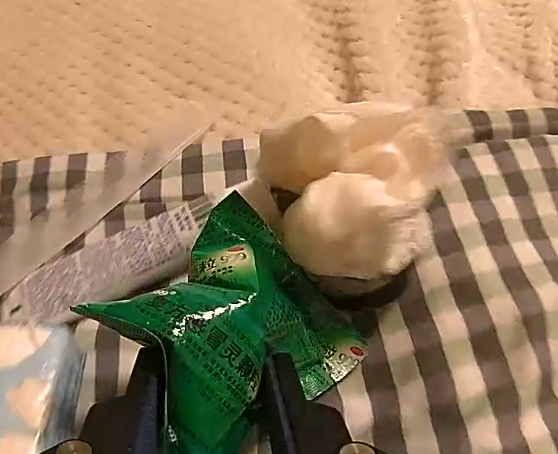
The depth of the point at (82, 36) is 24.5 cm.
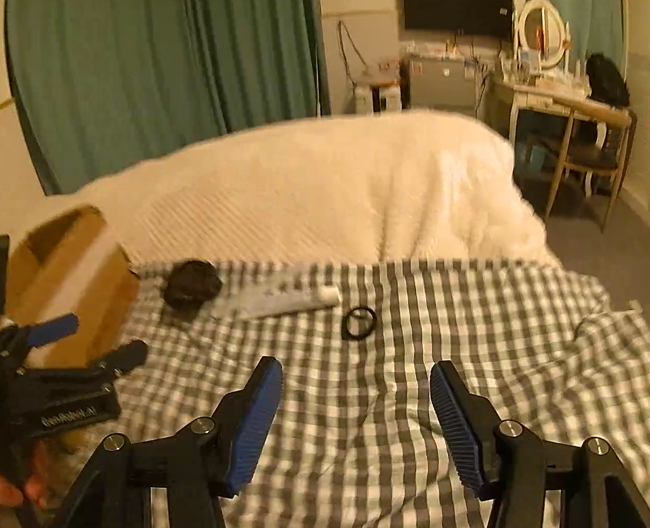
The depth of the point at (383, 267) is 35.6 cm.
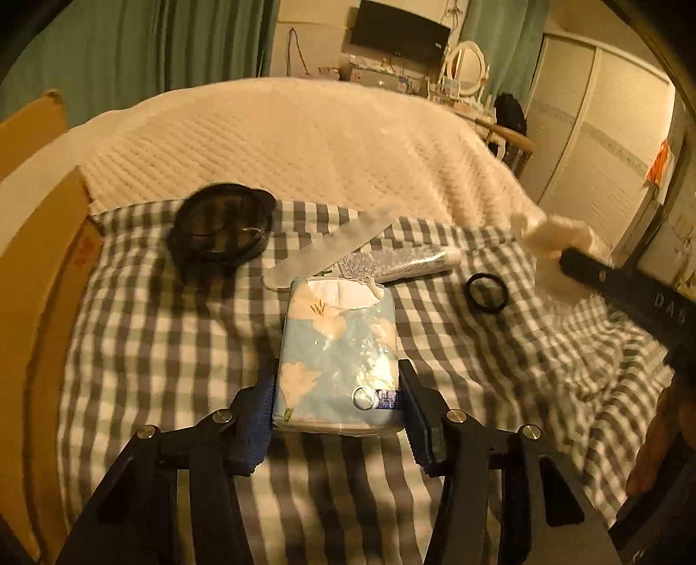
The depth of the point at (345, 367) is 10.1 cm.
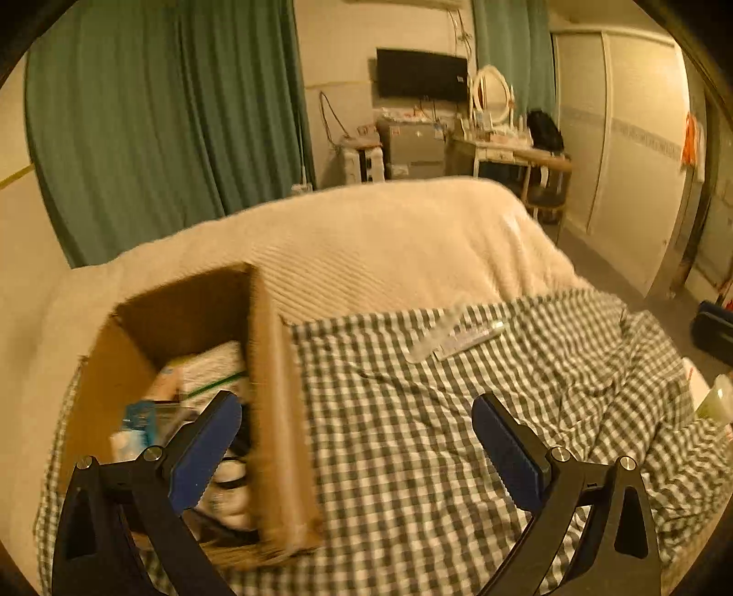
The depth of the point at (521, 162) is 156.4 cm.
